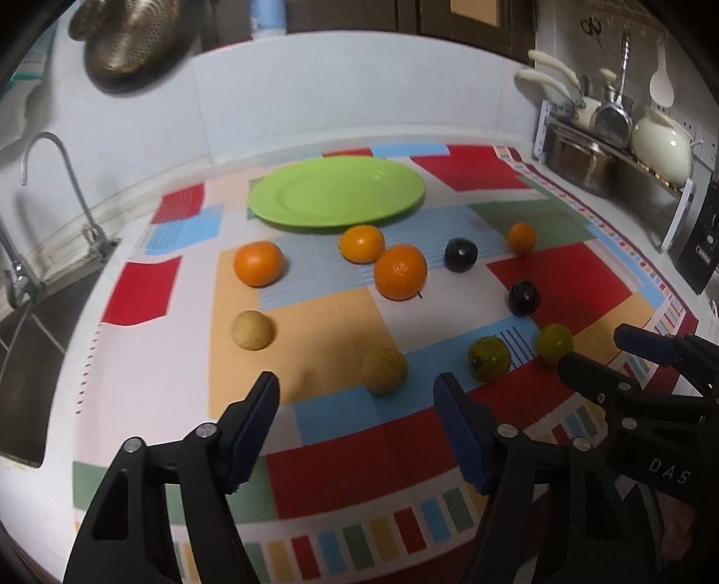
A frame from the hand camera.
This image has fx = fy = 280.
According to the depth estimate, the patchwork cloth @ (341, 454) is 131 mm from the camera.
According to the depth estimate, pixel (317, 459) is 129 mm from the camera.
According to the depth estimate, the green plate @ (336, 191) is 332 mm from the camera.
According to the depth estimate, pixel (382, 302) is 204 mm from the camera.
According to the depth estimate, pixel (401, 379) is 147 mm from the camera.
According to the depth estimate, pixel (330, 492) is 116 mm from the camera.
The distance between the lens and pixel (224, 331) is 190 mm.
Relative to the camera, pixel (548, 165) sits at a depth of 488 mm.
